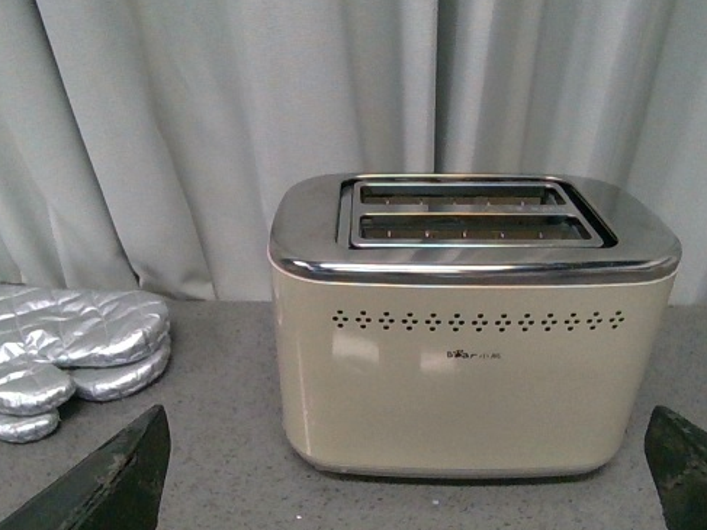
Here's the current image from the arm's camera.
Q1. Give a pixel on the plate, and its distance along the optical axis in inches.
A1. Not visible

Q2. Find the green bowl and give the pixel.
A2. No green bowl visible

